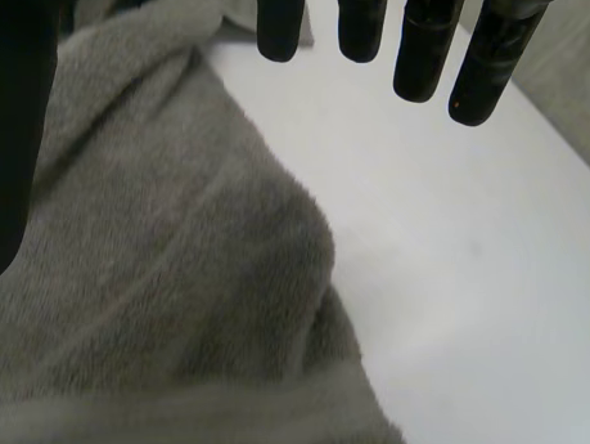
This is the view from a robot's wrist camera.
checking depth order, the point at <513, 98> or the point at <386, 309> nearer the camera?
Of the point at <386, 309> and the point at <513, 98>, the one nearer the lens is the point at <386, 309>.
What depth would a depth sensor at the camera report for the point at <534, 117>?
The distance between the camera and the point at <534, 117> comes out to 69.0 cm.
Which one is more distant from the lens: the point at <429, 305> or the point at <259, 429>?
Between the point at <429, 305> and the point at <259, 429>, the object deeper in the scene is the point at <429, 305>.
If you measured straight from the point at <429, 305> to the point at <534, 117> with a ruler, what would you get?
Taking depth into account, the point at <429, 305> and the point at <534, 117> are 43.2 cm apart.
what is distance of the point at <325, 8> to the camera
The scene depth at the point at <325, 8> is 58.8 cm.
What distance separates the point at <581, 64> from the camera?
The point at <581, 64> lies at roughly 66.7 cm from the camera.
